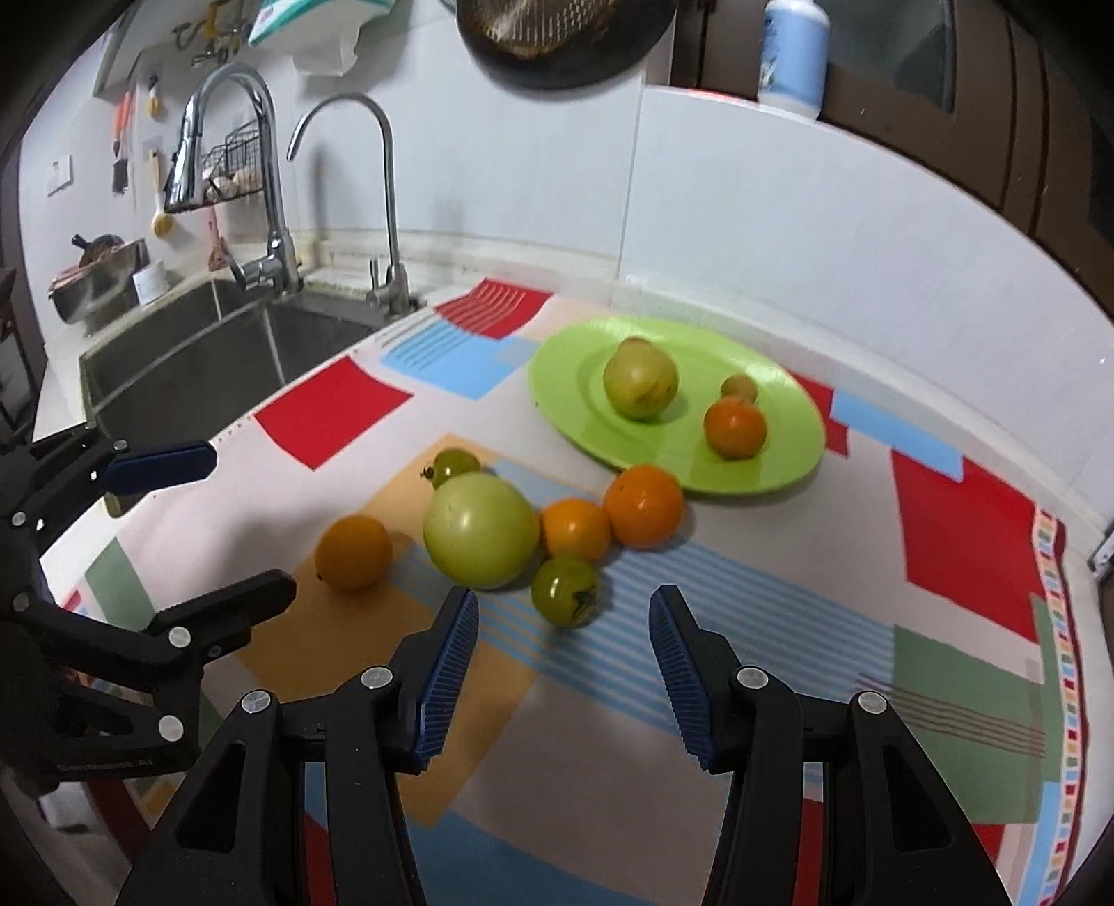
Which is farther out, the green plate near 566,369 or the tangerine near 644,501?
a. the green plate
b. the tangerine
a
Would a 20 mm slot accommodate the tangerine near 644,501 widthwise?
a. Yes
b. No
b
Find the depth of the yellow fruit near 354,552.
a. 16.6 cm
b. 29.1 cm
a
